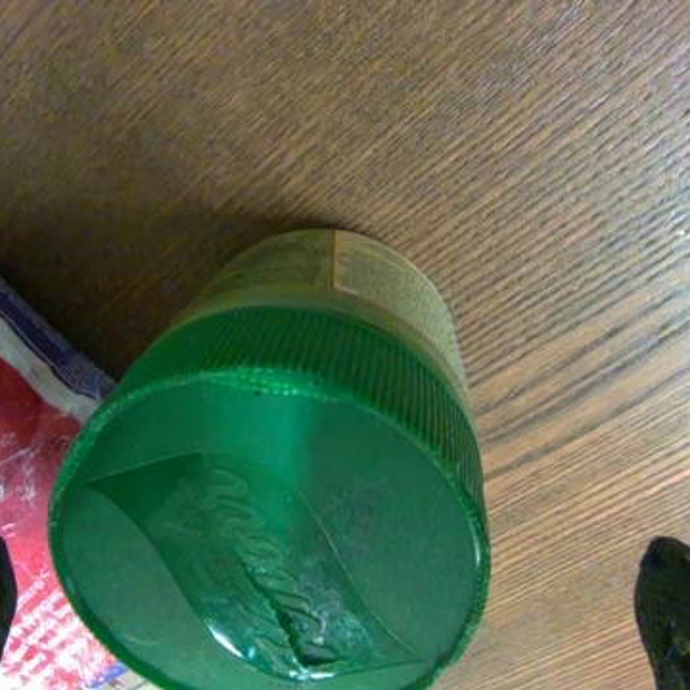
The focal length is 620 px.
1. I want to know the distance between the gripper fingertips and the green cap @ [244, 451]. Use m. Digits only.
0.026
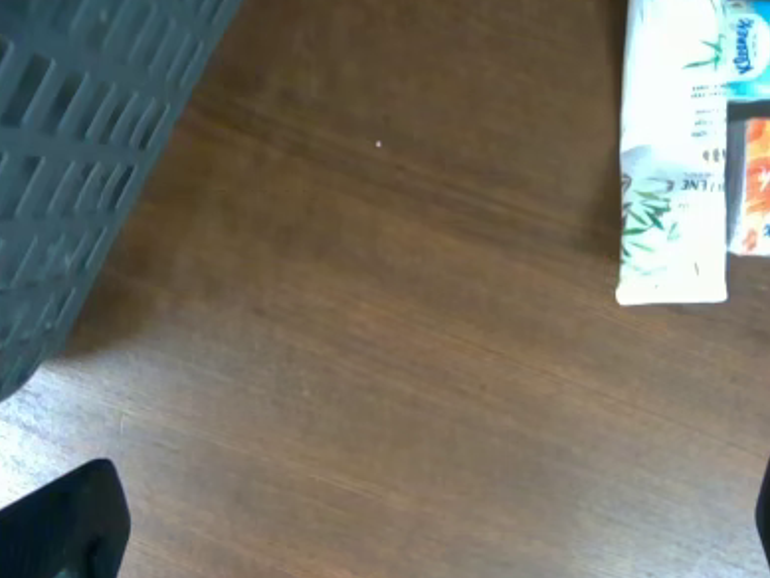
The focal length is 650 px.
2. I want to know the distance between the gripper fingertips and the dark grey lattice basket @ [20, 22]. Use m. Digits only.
0.200
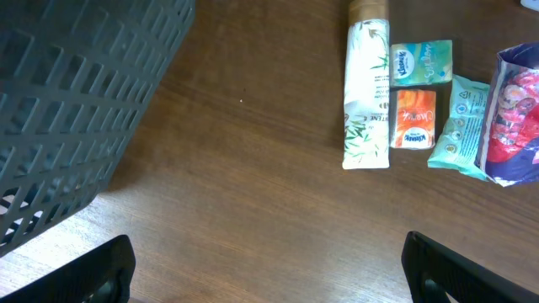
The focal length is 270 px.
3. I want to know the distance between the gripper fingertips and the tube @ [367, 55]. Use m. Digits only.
0.302
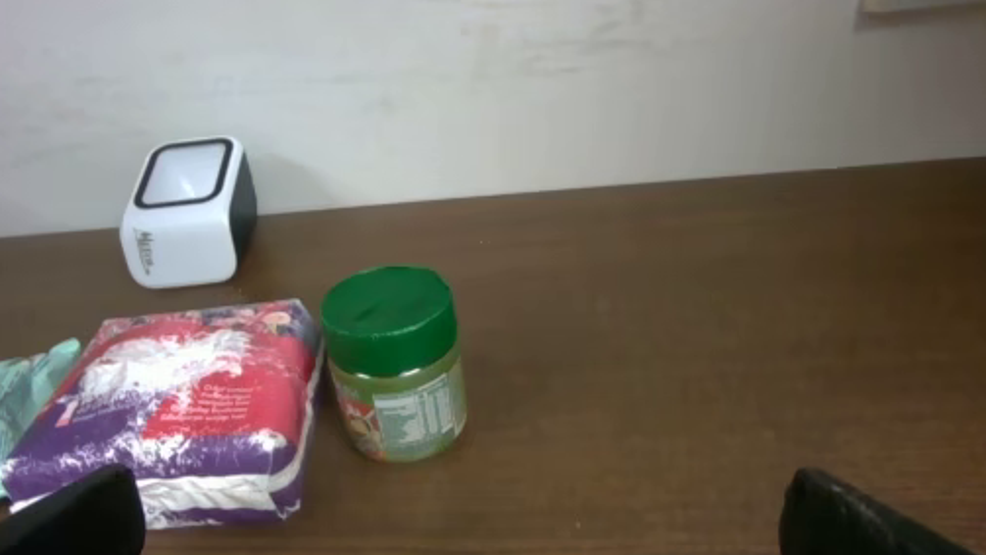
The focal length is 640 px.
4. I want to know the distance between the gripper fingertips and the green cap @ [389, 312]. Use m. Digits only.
0.213
